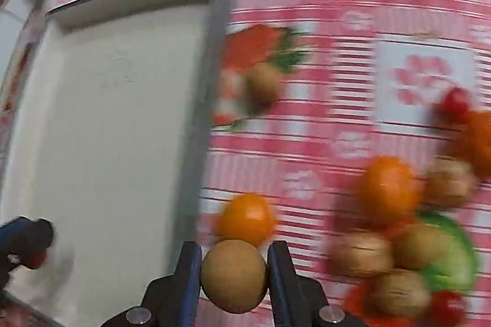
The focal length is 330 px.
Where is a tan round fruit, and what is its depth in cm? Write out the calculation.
Location: (233, 267)
Endpoints: (234, 239), (234, 313)
Span in the image = 313 - 239 = 74 px
Actual span ≈ 2.7 cm
Depth = focal length × actual span / span in the image = 330 × 2.7 / 74 = 12.0 cm
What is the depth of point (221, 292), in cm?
10.9
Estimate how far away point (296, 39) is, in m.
0.227
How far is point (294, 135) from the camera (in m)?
0.214
